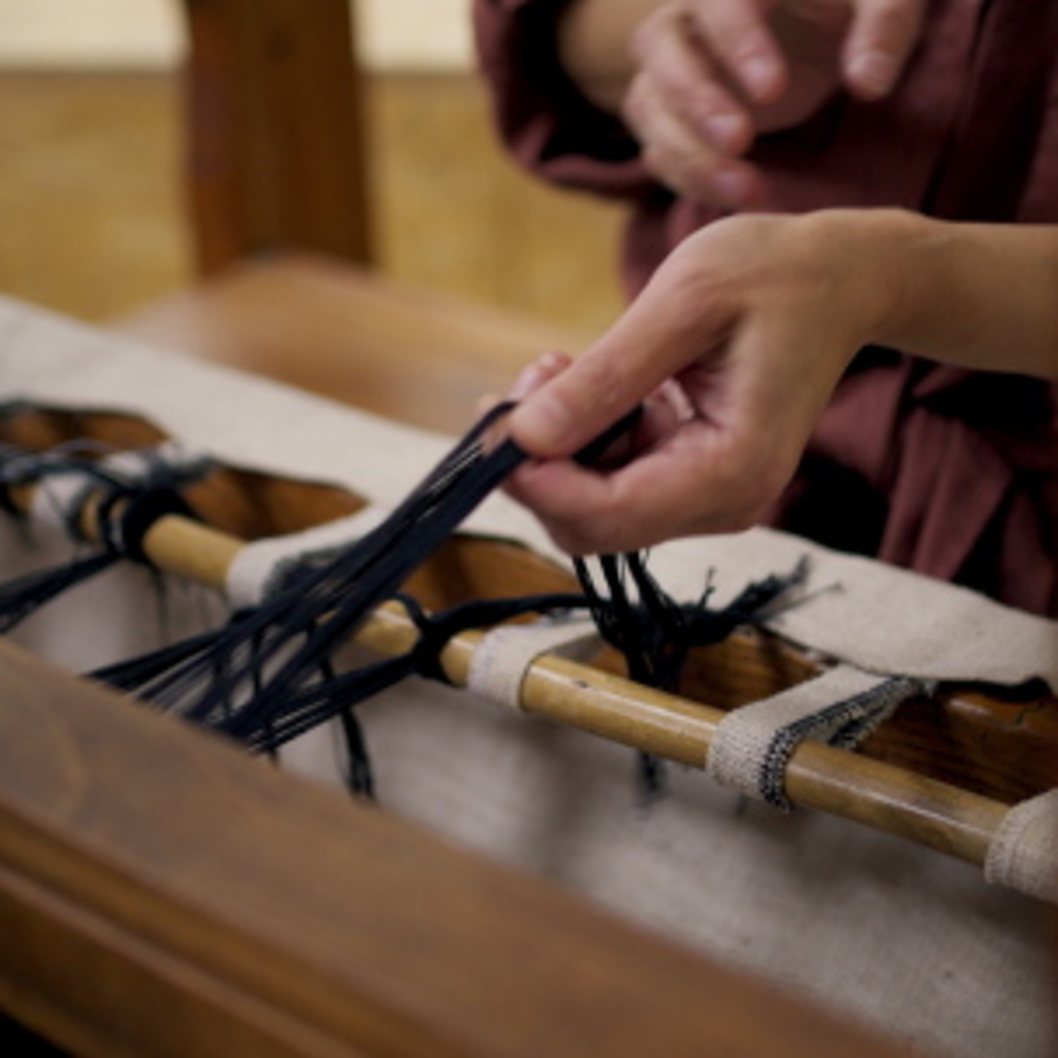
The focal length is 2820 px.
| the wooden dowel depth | 0.89 m. |
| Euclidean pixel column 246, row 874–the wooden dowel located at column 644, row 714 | 0.21 m. |
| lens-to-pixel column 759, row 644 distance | 0.98 m. |
